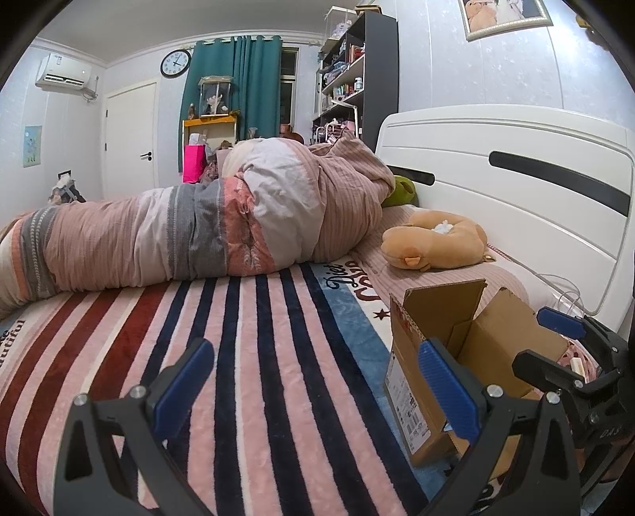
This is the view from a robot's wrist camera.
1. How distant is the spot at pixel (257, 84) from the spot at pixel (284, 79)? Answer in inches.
14.9 inches.
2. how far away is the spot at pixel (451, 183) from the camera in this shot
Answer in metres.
0.815 metres.
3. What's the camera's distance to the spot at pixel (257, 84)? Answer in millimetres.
2163 millimetres.
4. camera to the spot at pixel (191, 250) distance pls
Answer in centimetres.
53.5 centimetres.
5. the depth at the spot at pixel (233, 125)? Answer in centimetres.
229.0 centimetres.
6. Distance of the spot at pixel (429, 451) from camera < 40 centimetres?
Yes.
